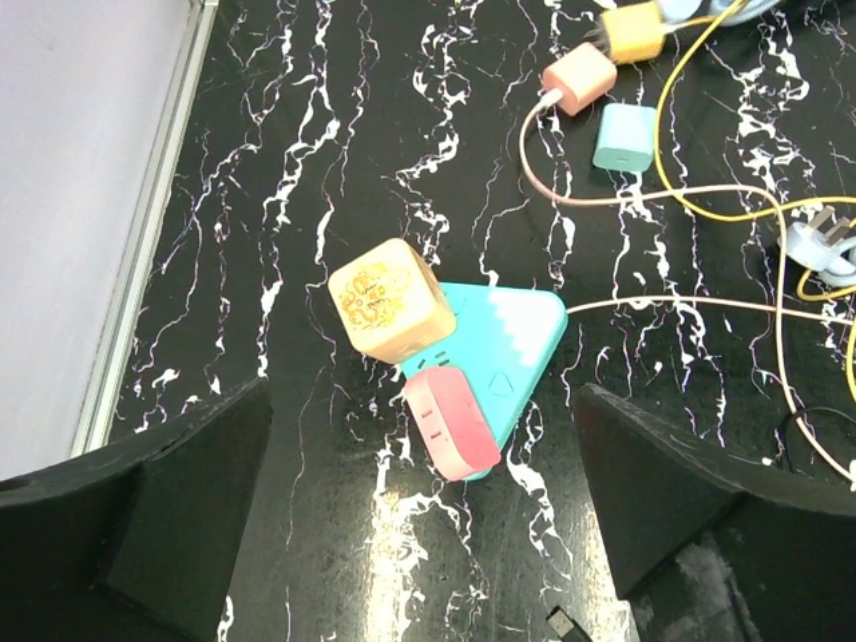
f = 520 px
Before the grasp: does the teal socket block at pixel x=625, y=137 fit within a 1.8cm grip aperture?
no

What's the camera depth reading for the beige block at pixel x=393, y=308 in cm?
30.6

Between the teal triangular power strip and the teal socket block at pixel x=625, y=137, which is nearer the lens?
teal triangular power strip

